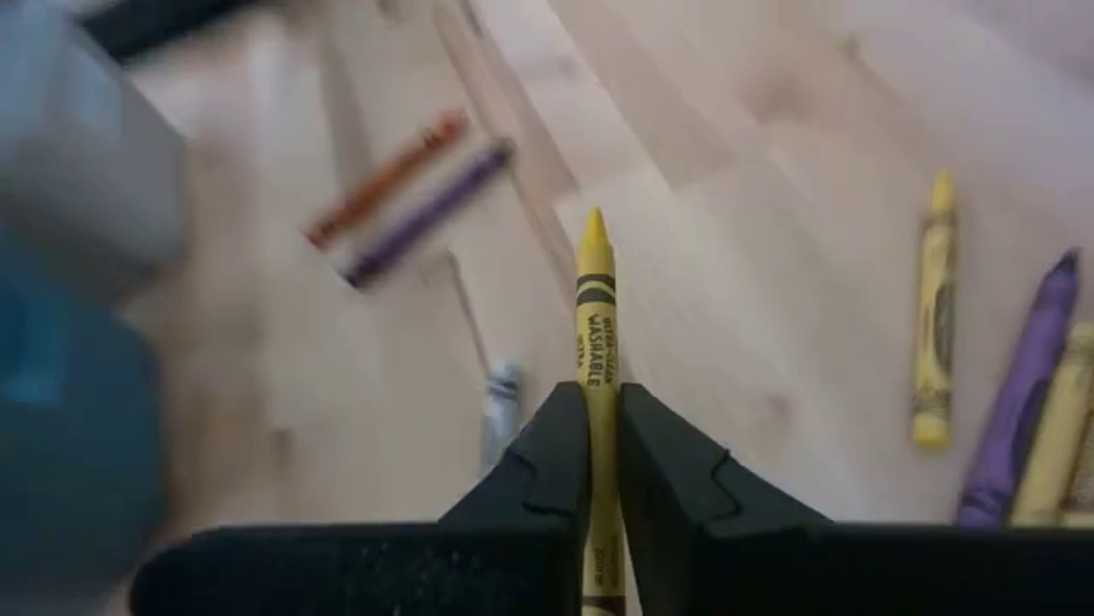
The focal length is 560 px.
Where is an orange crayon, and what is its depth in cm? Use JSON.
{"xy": [387, 178], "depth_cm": 25.0}
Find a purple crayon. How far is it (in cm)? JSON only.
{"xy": [428, 213], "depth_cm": 23.4}
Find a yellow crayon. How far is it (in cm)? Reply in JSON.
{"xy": [594, 368], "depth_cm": 10.4}
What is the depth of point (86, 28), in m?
0.395
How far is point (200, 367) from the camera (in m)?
0.230
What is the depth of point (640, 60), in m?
0.250
